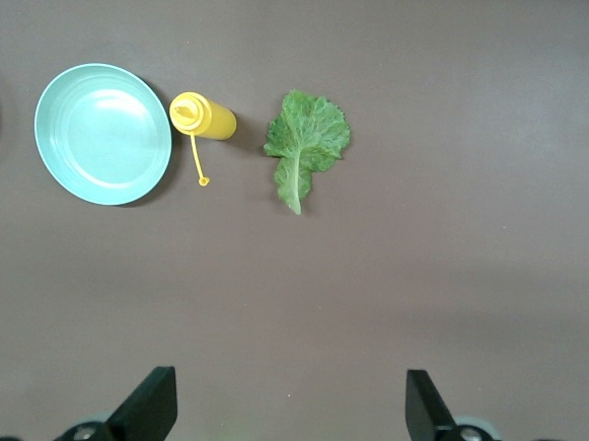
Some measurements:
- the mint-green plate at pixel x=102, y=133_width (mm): 197
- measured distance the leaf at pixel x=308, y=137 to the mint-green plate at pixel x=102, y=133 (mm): 309
